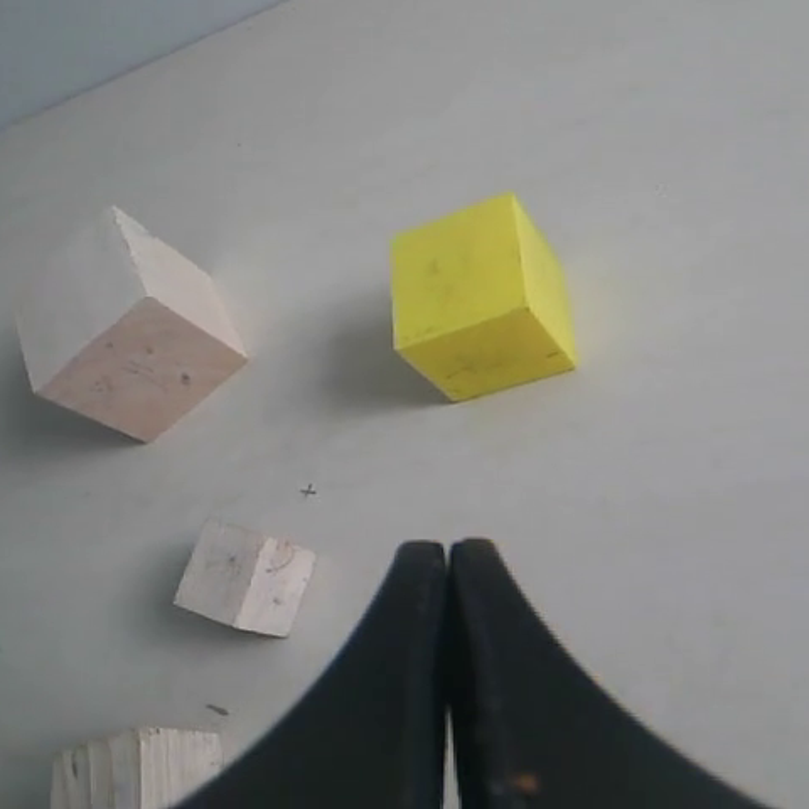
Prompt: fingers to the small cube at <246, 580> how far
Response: About 257 millimeters straight-line.

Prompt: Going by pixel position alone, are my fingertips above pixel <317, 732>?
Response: Yes.

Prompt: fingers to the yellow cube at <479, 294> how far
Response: About 227 millimeters straight-line.

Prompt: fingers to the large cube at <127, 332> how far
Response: About 337 millimeters straight-line.

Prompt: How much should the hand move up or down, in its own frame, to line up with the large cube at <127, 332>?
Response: It's 53 millimeters down in the gripper's frame.

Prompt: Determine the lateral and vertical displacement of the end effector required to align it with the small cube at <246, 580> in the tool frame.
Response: It's 80 millimeters left and 134 millimeters down in the gripper's frame.

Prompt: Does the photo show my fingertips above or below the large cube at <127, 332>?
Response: The fingertips appear below the large cube at <127, 332> in the photo.

